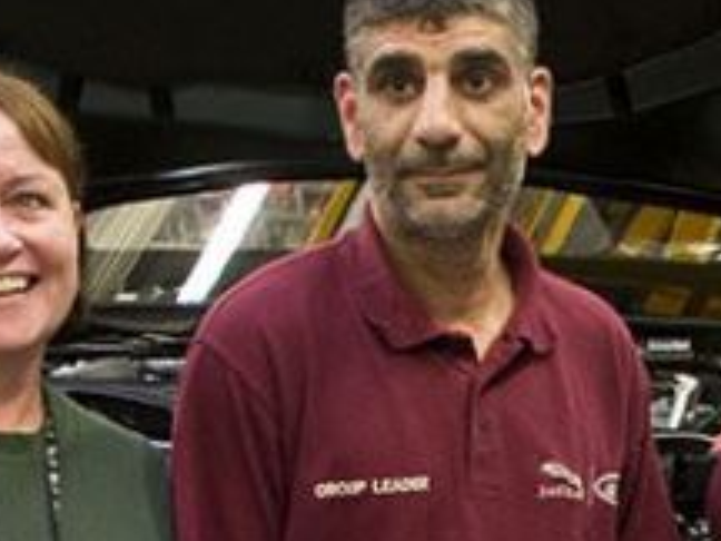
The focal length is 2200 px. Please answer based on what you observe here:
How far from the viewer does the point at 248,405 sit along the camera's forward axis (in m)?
1.88

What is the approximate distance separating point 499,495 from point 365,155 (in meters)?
0.31

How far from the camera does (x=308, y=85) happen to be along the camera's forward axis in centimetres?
370

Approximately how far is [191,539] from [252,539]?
0.05 meters

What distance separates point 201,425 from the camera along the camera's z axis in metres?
1.90

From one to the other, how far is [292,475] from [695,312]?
7.84ft

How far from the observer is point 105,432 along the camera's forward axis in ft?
6.56

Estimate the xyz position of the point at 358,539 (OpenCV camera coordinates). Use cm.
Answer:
(0, 22, 187)

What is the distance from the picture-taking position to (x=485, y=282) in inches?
76.8

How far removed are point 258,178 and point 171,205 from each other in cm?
25

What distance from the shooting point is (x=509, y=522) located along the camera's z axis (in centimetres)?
187

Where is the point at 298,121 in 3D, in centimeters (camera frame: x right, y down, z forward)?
(-10, -25, 380)

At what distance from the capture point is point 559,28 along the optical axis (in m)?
3.43

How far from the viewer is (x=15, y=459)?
1.91 meters

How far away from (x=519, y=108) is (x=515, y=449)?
291mm

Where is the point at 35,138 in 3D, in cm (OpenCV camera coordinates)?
(-26, -11, 192)

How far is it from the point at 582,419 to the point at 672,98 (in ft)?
5.33

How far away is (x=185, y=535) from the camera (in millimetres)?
1884
